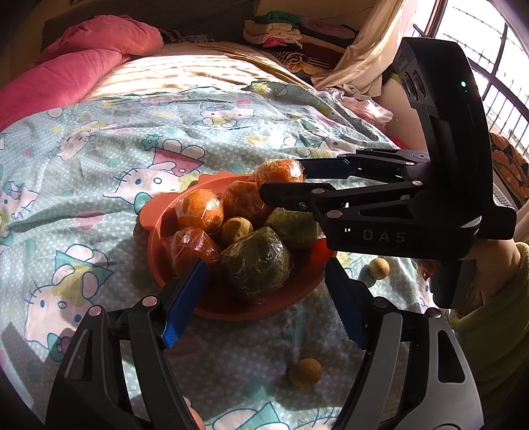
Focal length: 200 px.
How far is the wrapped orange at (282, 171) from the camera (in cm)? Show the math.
Real size ≈ 4.4 cm
Opposite edges: (251, 176), (303, 168)
Size in pixels = sqrt((303 - 251)^2 + (176 - 168)^2) = 53 px
Depth = focal length * real size / size in pixels = 200 * 4.4 / 53 = 16.6 cm
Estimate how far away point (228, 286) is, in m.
0.119
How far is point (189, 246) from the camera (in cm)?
12.2
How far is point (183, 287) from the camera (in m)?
0.084
